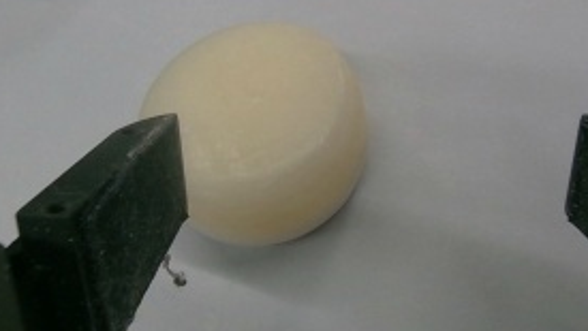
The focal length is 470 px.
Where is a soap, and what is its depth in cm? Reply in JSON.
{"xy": [257, 131], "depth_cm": 12.1}
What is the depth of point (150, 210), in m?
0.078
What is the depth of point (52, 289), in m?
0.061
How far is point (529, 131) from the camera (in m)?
0.147
